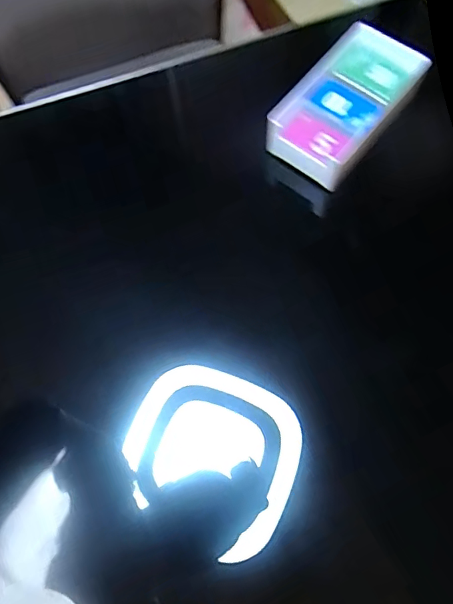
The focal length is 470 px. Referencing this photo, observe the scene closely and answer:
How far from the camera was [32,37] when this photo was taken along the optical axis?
1.174 metres

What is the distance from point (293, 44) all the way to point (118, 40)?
70.9 centimetres

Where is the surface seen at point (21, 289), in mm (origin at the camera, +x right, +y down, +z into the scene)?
(-325, -20, 742)

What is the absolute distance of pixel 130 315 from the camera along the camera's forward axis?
32.90 inches

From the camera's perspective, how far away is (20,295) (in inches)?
29.21

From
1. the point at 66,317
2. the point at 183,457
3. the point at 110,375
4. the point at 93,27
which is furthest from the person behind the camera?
the point at 183,457

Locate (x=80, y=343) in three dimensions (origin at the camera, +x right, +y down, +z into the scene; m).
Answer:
(-0.252, 0.070, 0.804)

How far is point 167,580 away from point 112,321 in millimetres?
512

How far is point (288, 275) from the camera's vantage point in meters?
0.814

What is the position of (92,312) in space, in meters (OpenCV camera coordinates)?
(-0.229, 0.018, 0.801)

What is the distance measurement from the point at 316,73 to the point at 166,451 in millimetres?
1619

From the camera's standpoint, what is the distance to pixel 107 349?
2.743 feet

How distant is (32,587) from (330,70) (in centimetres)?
65.8

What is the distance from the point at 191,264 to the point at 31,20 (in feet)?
2.640

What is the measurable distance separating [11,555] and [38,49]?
3.967 feet

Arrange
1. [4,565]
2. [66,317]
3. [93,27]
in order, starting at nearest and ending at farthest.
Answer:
1. [4,565]
2. [66,317]
3. [93,27]

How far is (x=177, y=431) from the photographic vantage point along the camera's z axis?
1.896 metres

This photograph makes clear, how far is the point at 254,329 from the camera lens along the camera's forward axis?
0.875 metres

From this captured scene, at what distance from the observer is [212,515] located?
0.974 metres

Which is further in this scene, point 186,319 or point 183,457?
point 183,457

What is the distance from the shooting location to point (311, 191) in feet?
2.039

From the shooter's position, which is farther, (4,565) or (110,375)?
(110,375)

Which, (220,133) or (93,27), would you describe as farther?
(93,27)
